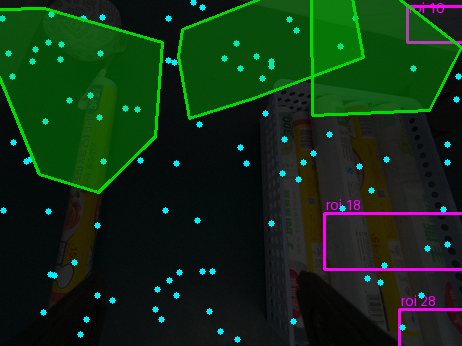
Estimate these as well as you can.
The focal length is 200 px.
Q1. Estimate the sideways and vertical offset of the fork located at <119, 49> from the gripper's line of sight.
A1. Move 160 mm to the left and 111 mm up to align with the fork located at <119, 49>.

